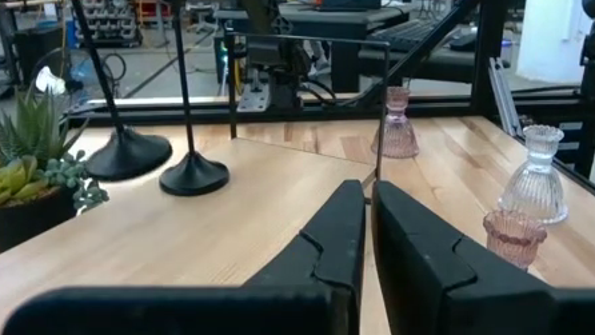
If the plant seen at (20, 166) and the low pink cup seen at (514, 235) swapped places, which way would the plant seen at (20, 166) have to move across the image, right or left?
right

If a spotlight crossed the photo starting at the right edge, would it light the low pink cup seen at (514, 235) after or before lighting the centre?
before

